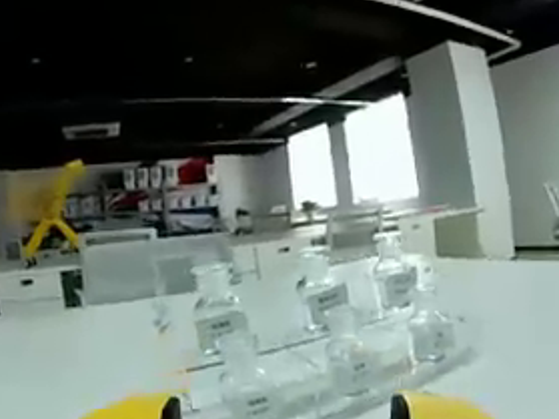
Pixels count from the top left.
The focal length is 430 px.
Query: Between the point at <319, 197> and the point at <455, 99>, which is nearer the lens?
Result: The point at <455, 99>, it seems.
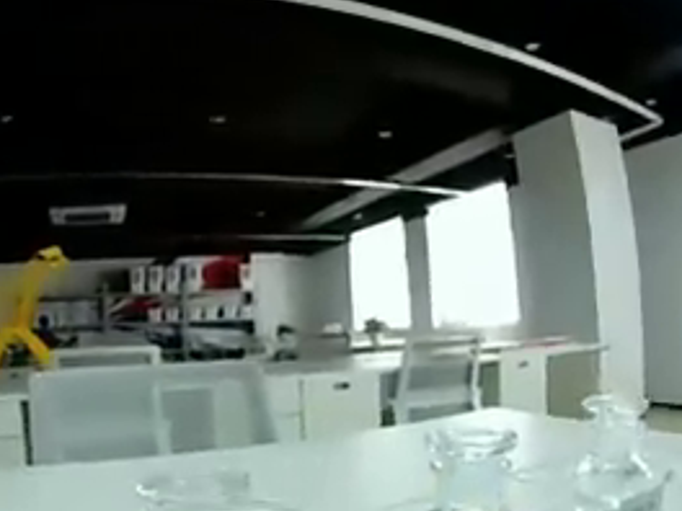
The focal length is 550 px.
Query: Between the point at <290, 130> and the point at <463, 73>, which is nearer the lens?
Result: The point at <463, 73>, it seems.
